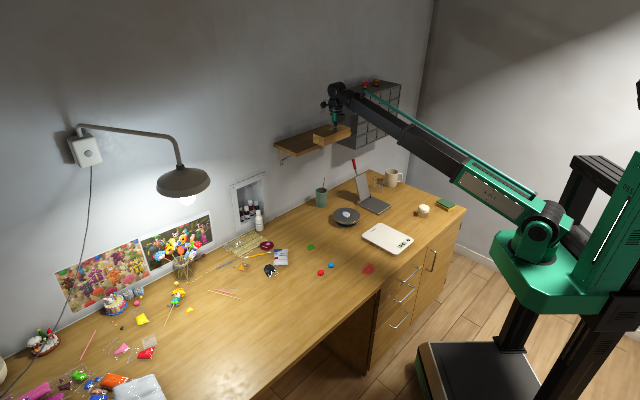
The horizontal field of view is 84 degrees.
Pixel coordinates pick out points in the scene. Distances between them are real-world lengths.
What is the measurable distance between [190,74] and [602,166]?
152.8 cm

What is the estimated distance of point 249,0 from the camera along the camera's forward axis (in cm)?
138.8

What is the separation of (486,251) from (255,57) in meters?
2.208

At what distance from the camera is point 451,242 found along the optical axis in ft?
7.075

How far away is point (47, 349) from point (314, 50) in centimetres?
162.9

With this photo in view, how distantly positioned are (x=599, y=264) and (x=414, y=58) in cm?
176.0

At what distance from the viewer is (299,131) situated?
73.36 inches

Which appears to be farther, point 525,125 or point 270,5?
point 525,125

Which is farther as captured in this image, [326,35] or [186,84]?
[326,35]

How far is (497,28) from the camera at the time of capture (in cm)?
211.8

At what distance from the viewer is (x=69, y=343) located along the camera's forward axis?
1.289 m

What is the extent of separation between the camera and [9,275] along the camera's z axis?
115.0 cm

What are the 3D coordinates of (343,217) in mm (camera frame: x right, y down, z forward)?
(127, 94, 1922)

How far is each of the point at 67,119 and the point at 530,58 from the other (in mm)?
2287

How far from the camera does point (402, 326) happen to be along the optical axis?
2.078 m

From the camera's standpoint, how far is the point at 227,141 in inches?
61.49

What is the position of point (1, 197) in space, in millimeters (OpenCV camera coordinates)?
(-946, -7, 1058)

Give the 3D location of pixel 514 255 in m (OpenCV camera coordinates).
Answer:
(0.704, 0.201, 1.289)

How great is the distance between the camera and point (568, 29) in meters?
1.890

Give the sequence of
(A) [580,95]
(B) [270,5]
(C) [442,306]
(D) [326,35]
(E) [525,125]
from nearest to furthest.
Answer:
(B) [270,5]
(D) [326,35]
(A) [580,95]
(E) [525,125]
(C) [442,306]

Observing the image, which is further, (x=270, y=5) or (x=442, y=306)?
(x=442, y=306)

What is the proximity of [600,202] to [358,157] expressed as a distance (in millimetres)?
1443

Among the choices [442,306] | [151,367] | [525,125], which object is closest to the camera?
[151,367]
